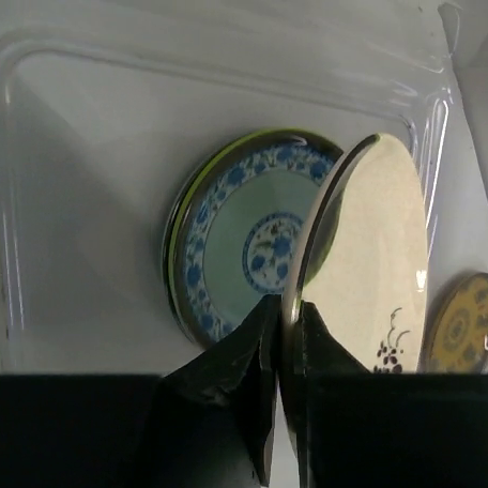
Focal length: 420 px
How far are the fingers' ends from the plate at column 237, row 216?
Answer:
10.5 cm
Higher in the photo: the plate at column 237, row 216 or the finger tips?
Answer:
the plate at column 237, row 216
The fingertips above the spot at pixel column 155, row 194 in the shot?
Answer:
no
